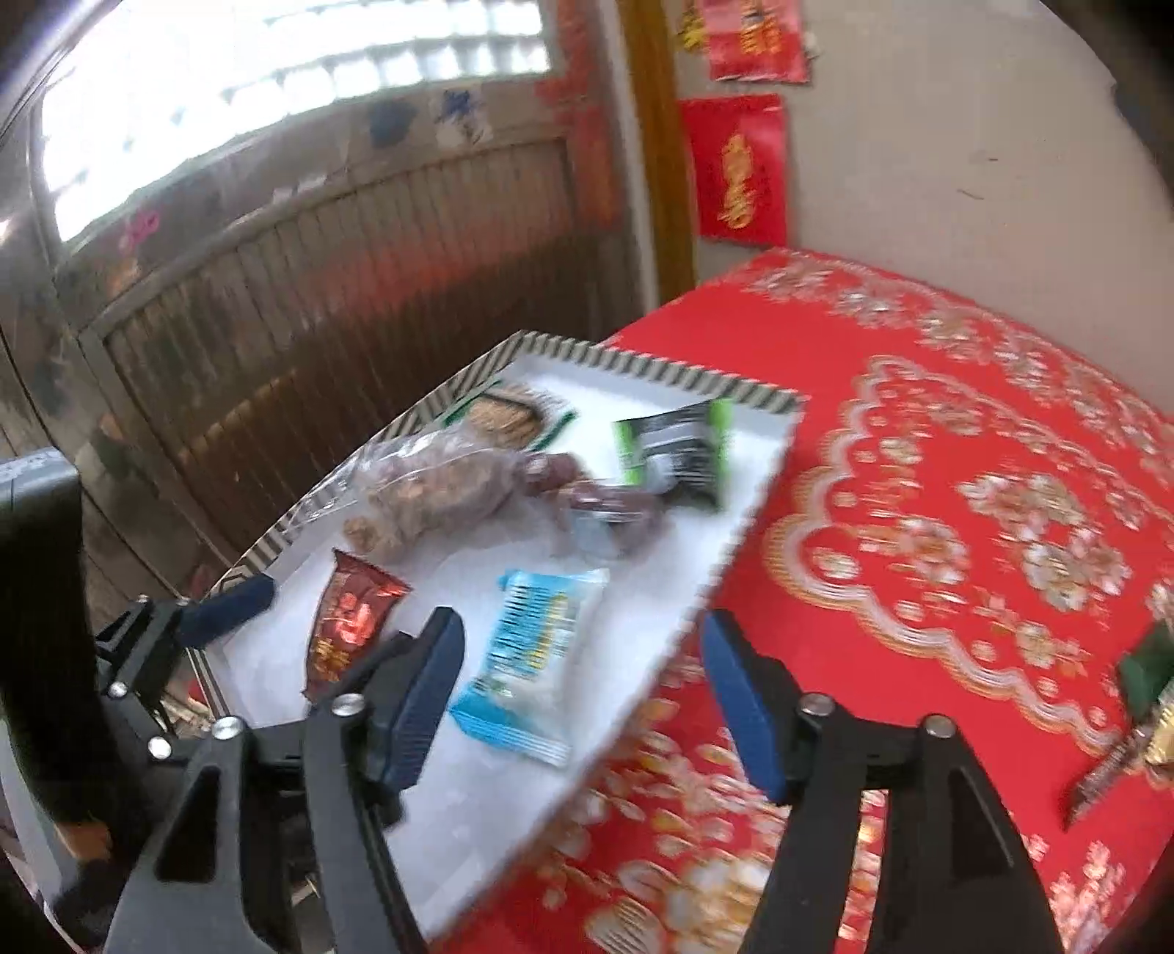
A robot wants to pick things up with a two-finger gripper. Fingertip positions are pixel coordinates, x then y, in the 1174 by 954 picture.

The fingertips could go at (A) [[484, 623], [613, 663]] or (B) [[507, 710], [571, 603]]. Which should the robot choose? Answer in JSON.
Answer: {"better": "A", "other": "too_narrow"}

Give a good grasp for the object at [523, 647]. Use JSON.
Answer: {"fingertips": [[481, 645], [605, 663]]}

